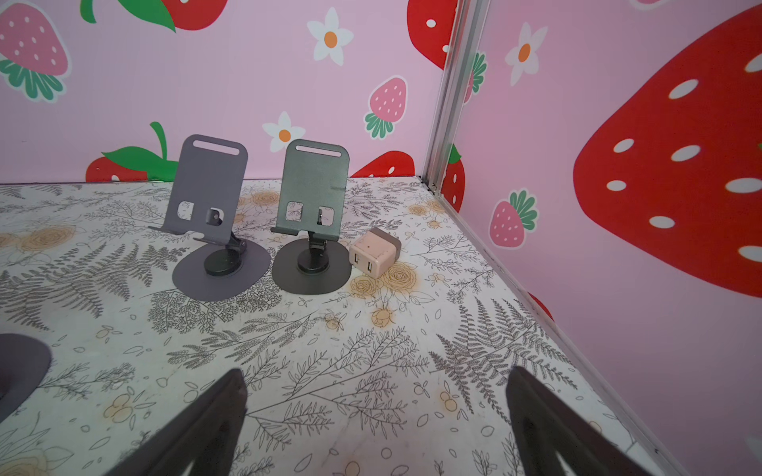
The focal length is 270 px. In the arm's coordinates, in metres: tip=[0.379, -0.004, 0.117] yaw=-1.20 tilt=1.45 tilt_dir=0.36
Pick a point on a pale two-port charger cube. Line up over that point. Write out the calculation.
Pale two-port charger cube: at (374, 252)
Where the gripper would land: below the picture
Error right in the picture ≈ 0.009 m
Error up in the picture ≈ 0.169 m
Picture right, in the arm's axes = (cos(yaw), sin(yaw)) = (cos(-1.20), sin(-1.20)) = (0.362, -0.932)
Picture up, in the arm's axes = (-sin(yaw), cos(yaw)) = (0.932, 0.362)
Move = error right * picture right + error up * picture up = 0.009 * (0.362, -0.932) + 0.169 * (0.932, 0.362) = (0.161, 0.053) m
New position = tip + move = (0.379, -0.004) + (0.161, 0.053) = (0.540, 0.049) m
Length of the move = sqrt(0.161^2 + 0.053^2) = 0.169 m
Lined up before moving (within 0.02 m)? 0.169 >= 0.02, so no
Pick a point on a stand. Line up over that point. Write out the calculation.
Stand: at (223, 268)
Where the gripper would land: below the picture
Error right in the picture ≈ -0.137 m
Error up in the picture ≈ 0.149 m
Picture right, in the arm's axes = (cos(yaw), sin(yaw)) = (cos(-1.20), sin(-1.20)) = (0.362, -0.932)
Picture up, in the arm's axes = (-sin(yaw), cos(yaw)) = (0.932, 0.362)
Move = error right * picture right + error up * picture up = -0.137 * (0.362, -0.932) + 0.149 * (0.932, 0.362) = (0.089, 0.182) m
New position = tip + move = (0.379, -0.004) + (0.089, 0.182) = (0.468, 0.178) m
Length of the move = sqrt(0.089^2 + 0.182^2) = 0.203 m
Lined up before moving (within 0.02 m)? 0.203 >= 0.02, so no
